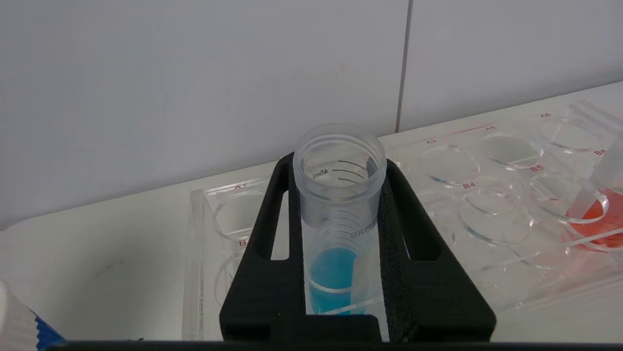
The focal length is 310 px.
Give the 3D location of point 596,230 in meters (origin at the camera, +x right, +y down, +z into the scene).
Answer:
(0.155, 0.031, 0.168)

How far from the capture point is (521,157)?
20.9 cm

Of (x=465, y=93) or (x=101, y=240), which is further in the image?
(x=465, y=93)

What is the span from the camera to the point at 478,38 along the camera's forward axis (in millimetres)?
261

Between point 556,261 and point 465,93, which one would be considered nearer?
point 556,261

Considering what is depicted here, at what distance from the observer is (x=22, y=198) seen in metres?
0.259

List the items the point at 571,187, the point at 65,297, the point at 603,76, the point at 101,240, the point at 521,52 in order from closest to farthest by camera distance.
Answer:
the point at 571,187 < the point at 65,297 < the point at 101,240 < the point at 521,52 < the point at 603,76

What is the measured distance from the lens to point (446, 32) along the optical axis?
0.250m

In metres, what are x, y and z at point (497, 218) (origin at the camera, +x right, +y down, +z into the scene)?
(0.120, 0.029, 0.198)

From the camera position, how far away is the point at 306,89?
0.252 metres

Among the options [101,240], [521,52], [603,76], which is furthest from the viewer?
[603,76]

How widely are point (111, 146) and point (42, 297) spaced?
115 mm

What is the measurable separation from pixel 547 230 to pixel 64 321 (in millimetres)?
317

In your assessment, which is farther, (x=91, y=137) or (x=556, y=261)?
(x=91, y=137)

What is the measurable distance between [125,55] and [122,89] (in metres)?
0.025

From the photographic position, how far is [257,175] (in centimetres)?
27.4

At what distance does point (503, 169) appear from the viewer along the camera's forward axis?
0.207 meters

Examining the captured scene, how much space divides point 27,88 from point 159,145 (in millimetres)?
88

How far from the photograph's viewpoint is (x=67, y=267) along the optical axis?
233 millimetres

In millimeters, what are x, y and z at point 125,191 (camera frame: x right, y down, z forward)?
(-162, 16, 276)

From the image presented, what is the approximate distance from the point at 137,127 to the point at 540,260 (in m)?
0.297

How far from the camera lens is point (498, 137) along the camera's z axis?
0.670ft

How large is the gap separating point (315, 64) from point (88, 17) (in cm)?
14.9
